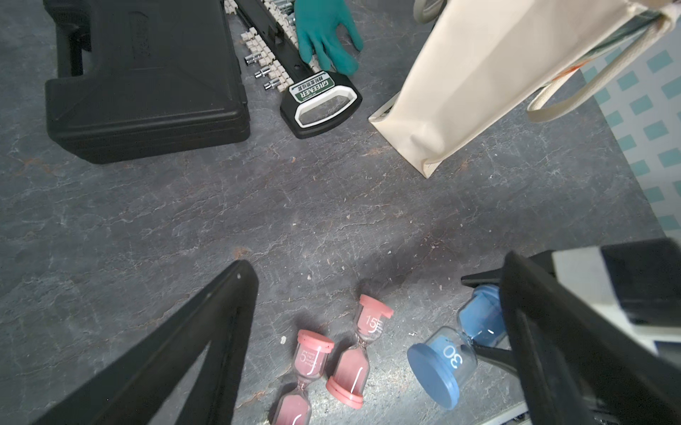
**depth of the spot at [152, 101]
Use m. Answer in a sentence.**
Measured from the camera, the spot at [152, 101] is 0.270 meters away.

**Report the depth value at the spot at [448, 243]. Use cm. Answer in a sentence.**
The estimated depth of the spot at [448, 243] from the camera is 38.0 centimeters.

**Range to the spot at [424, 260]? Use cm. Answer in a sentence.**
The distance from the camera to the spot at [424, 260] is 37.0 centimeters.

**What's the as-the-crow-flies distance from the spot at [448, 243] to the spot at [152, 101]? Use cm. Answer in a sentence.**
In the real scene, the spot at [448, 243] and the spot at [152, 101] are separated by 43.5 centimeters, point to point.

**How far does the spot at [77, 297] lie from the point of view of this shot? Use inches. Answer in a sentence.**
The spot at [77, 297] has a depth from the camera of 9.7 inches.

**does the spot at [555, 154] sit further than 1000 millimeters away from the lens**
No.

